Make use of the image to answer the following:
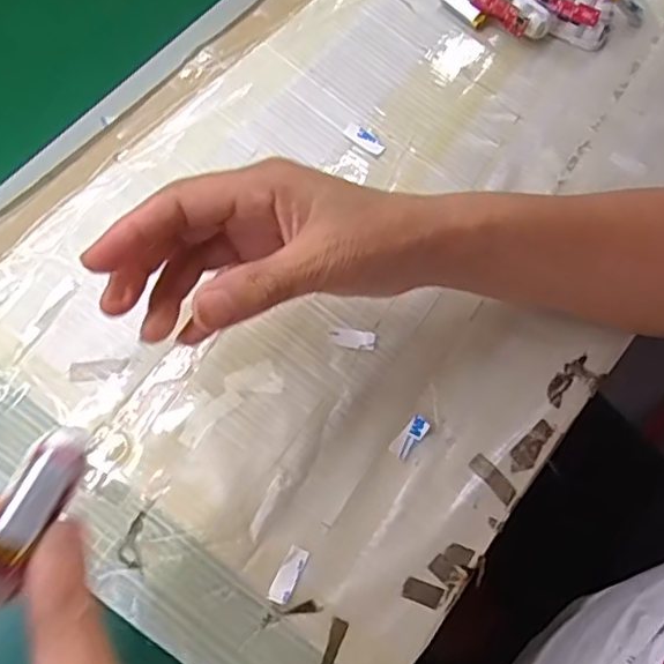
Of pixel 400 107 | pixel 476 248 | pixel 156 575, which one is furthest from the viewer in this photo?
pixel 400 107

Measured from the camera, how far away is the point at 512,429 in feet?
1.204

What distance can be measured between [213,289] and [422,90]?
23.9cm

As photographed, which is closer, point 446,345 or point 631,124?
point 446,345

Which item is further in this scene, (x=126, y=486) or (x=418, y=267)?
(x=126, y=486)

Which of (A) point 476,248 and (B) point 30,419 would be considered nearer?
(A) point 476,248

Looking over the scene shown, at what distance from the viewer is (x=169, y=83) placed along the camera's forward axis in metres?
0.441

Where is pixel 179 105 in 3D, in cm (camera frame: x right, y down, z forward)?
(-9.3, -14.1, 43.3)

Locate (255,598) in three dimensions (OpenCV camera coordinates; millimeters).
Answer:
(-36, 130, 344)

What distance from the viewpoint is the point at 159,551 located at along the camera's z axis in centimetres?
35.2

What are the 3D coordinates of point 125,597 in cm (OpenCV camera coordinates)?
(-9.7, 12.7, 34.6)

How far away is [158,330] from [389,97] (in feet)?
0.734

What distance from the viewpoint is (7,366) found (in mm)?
382

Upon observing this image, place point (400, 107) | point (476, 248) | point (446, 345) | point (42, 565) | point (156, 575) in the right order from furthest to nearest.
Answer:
1. point (400, 107)
2. point (446, 345)
3. point (156, 575)
4. point (476, 248)
5. point (42, 565)

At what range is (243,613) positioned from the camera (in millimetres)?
342

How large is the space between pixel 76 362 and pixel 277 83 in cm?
20.9

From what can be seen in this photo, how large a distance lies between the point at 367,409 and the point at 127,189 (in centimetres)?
19.0

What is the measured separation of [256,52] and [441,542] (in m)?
0.322

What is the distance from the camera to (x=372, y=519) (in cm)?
35.4

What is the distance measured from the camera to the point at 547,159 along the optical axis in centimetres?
42.2

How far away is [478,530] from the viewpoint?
351 millimetres

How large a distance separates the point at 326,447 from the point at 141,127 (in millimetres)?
226

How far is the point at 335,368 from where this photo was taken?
1.247 feet
